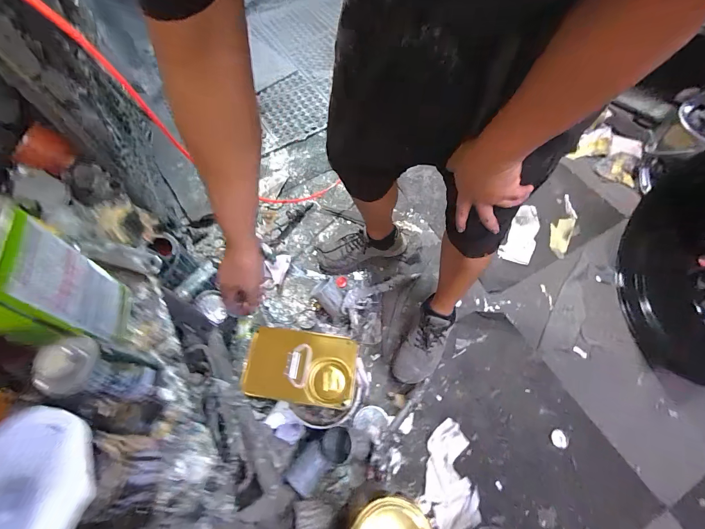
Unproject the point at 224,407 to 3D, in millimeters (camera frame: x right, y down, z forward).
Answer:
(-261, 292, 661)

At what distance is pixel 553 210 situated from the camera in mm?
1139

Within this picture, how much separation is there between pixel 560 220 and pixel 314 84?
1.177 m

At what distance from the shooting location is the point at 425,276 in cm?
106.2

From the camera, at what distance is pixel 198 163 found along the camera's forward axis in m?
0.376

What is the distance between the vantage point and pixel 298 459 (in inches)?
31.55

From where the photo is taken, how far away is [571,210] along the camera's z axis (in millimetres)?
1134

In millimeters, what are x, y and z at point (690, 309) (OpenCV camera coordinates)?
(972, 129, 932)

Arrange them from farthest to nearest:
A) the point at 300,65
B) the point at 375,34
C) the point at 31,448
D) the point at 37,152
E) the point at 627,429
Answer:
the point at 300,65 > the point at 627,429 > the point at 37,152 > the point at 375,34 > the point at 31,448

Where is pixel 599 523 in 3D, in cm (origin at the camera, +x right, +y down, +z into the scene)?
(57.7, 60.4, 75.5)

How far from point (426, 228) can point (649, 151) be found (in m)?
0.855

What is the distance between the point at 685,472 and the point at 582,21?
3.519 ft

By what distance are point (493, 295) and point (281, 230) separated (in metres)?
0.725

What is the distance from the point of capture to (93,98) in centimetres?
73.3

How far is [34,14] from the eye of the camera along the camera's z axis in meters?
0.562

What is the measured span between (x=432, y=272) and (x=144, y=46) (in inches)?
37.56

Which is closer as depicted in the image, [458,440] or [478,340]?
[458,440]

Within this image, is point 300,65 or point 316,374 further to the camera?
point 300,65

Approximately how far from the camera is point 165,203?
40.41 inches

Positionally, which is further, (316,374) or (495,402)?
(495,402)

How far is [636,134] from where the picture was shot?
3.952 ft

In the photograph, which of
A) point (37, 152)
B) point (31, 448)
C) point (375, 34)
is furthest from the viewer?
point (37, 152)

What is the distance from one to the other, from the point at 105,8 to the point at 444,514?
4.130 feet
